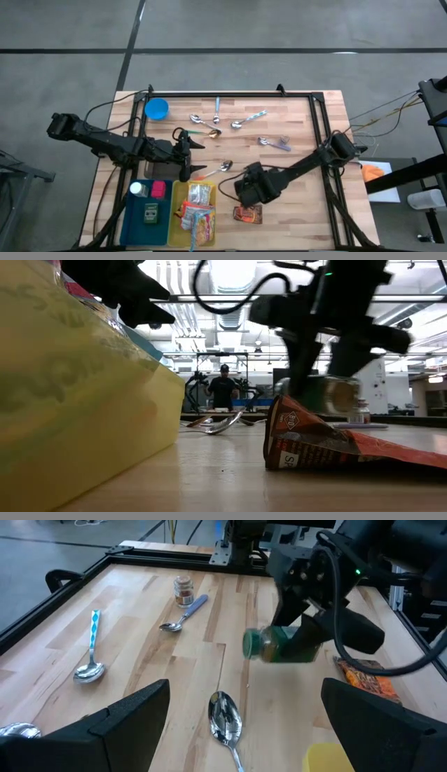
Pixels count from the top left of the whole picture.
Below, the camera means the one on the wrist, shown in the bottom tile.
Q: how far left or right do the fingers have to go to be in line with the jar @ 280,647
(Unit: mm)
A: 64 mm to the right
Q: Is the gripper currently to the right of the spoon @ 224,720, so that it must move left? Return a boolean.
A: true
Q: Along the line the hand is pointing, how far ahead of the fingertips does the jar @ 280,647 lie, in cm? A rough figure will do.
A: 20 cm
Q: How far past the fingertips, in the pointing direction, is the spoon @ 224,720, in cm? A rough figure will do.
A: 13 cm
